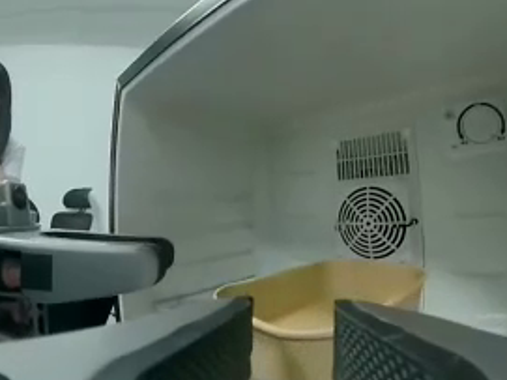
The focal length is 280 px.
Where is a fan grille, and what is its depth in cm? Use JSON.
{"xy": [373, 221], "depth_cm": 30.1}
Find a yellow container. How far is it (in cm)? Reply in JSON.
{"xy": [294, 304], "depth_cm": 24.7}
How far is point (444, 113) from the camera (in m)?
0.27
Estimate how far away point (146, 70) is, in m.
0.24
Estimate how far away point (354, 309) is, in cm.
10.0
